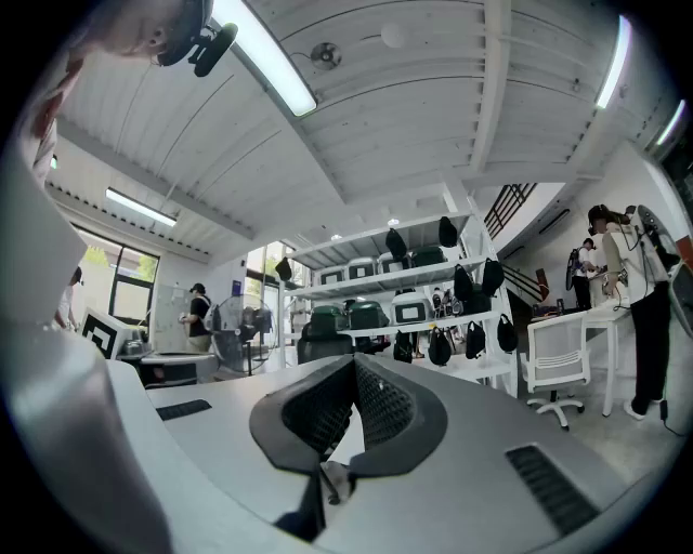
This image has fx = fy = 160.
Report the depth value at point [323, 329]. Answer in meters.
=> 1.23
What's the depth of point [342, 180] in this frame (meters)?
=> 2.04
Estimate the camera's range to point [256, 205]. Answer in meters.
=> 2.25
Quick one: depth of point [308, 254] (meters)?
=> 1.74
Which lies at the greater depth: point [271, 215] or point [494, 338]?
=> point [271, 215]
Quick one: depth of point [400, 248] (meters)?
=> 1.26
How much is the distance from point [400, 248] to point [494, 338] (meters)?
=> 1.28
What distance separates point [323, 329] from point [308, 254] (meters)?
=> 0.86
